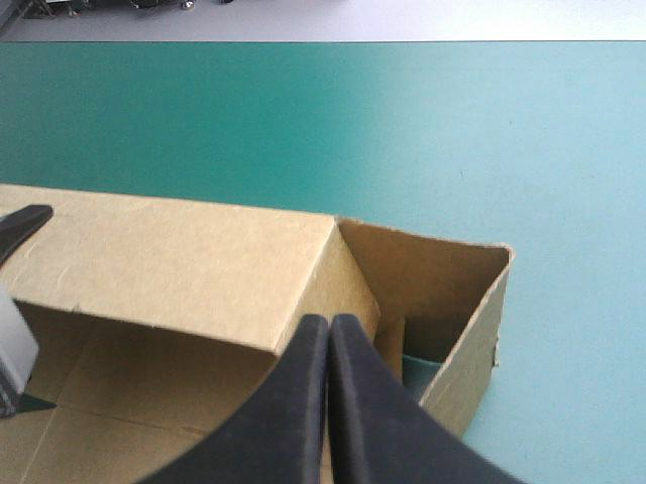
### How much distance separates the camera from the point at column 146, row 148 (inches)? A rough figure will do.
approx. 26 inches

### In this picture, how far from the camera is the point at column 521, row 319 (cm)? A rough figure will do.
approx. 43 centimetres

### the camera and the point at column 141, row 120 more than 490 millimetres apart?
yes

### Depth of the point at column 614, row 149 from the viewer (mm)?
approx. 512 millimetres

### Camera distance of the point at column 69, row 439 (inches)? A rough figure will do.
approx. 17 inches

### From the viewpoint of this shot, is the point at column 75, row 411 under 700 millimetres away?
yes

